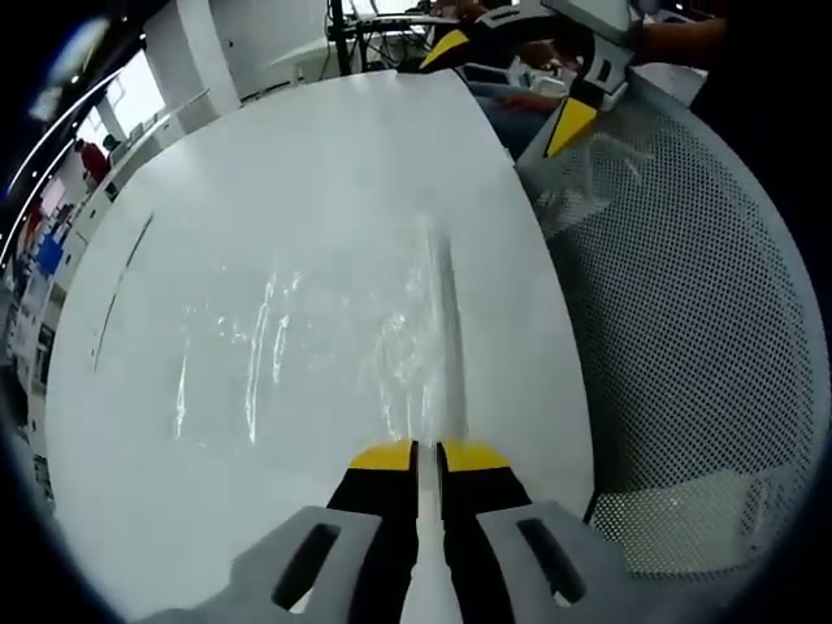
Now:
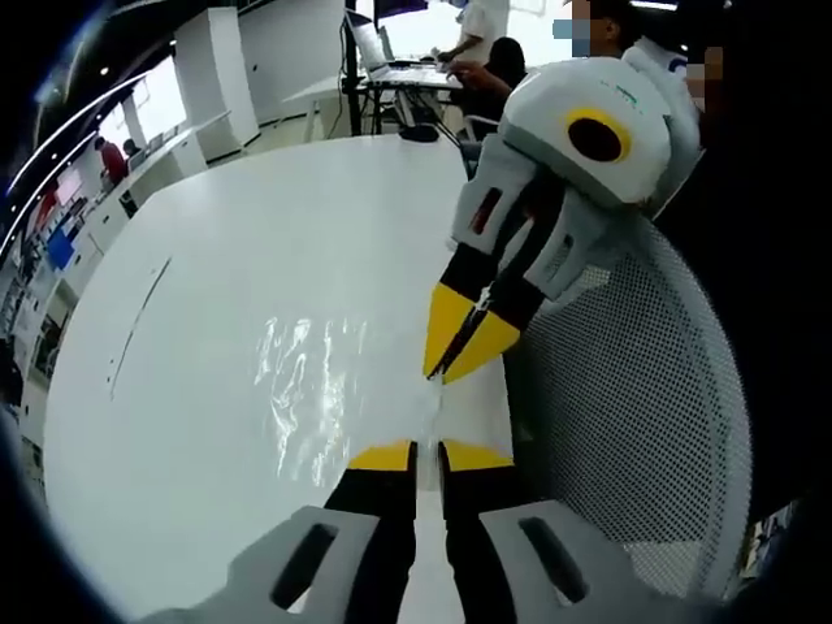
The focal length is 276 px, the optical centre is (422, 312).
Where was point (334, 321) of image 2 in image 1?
[340, 228]
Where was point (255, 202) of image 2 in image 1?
[243, 143]
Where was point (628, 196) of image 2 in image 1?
moved
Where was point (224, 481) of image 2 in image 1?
[210, 445]
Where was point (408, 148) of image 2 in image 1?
[405, 81]
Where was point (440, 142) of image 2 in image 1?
[437, 75]
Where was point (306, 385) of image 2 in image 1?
[307, 303]
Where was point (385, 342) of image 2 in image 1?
[404, 243]
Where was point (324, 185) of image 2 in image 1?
[318, 116]
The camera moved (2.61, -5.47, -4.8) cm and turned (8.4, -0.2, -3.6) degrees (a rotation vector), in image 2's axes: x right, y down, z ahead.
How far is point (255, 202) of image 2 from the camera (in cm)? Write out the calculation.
Match in image 1: (243, 143)
Lens distortion: too large to triangulate
Estimated depth ≈ 45.2 cm
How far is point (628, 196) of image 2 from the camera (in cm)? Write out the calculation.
Match in image 1: it moved, so can't triangulate
Estimated depth ≈ 8.9 cm
